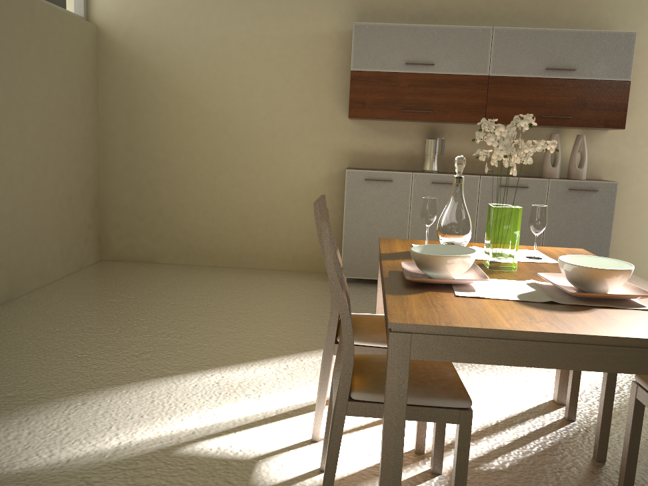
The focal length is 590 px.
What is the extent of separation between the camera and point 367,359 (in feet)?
7.10

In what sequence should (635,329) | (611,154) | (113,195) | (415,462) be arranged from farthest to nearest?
(113,195), (611,154), (415,462), (635,329)

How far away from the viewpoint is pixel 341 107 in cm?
539

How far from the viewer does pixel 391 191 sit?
5146mm

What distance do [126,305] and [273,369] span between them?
64.0 inches

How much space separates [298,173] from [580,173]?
2495 millimetres

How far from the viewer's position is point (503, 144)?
2.21 m

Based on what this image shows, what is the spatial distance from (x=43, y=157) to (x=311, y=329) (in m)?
2.55

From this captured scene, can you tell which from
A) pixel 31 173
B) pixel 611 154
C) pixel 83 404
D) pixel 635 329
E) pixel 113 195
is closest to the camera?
pixel 635 329

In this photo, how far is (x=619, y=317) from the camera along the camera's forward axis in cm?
172

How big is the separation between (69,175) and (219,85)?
154 cm

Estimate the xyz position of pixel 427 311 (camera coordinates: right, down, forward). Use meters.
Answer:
(0.30, 0.20, 1.69)

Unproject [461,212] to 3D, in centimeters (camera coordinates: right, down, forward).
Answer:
(60, -13, 259)

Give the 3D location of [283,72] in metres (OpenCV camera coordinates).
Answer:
(-0.37, -1.56, 5.38)

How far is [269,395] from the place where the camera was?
2946mm

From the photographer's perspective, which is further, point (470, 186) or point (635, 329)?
point (470, 186)

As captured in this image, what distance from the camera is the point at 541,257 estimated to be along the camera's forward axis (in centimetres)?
260

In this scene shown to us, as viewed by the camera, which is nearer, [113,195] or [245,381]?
[245,381]

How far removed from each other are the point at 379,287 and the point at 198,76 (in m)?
3.37

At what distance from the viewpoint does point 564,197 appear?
5.04 m

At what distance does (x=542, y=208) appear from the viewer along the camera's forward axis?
2.50m

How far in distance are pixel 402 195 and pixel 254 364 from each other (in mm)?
2376

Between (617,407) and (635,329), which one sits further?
(617,407)
